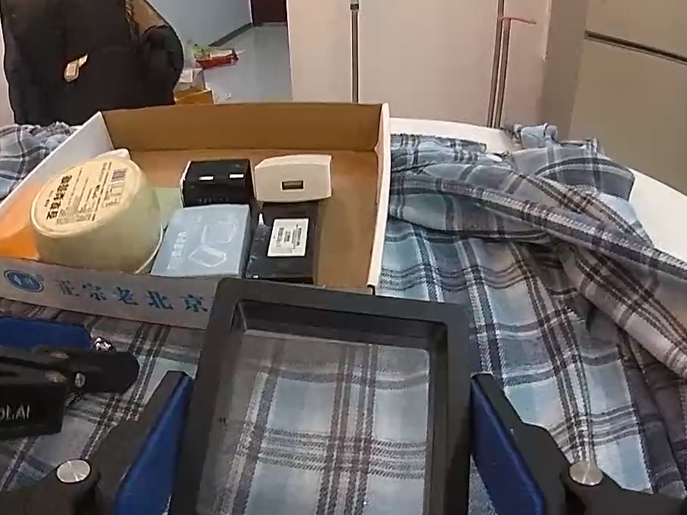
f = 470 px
<question>To drag the cardboard box located at column 165, row 137 across to the plaid cloth located at column 618, row 348, does it go up or down in the image?</question>
<answer>Down</answer>
<question>The white charger located at column 282, row 177 stays where it is. Does the plaid cloth located at column 618, row 348 need to move up or down in the image to get there?</question>
<answer>Up</answer>
<question>The plaid cloth located at column 618, row 348: which way does the cardboard box located at column 165, row 137 have to move to get there, right or left?</question>
<answer>Right</answer>
<question>Which direction, right or left, gets the plaid cloth located at column 618, row 348 over to the white charger located at column 282, row 177?</question>
<answer>Left</answer>
<question>Thinking about the plaid cloth located at column 618, row 348, would the cardboard box located at column 165, row 137 need to go farther away from the camera or closer to the camera to end up in the same spot?</question>
<answer>Closer</answer>
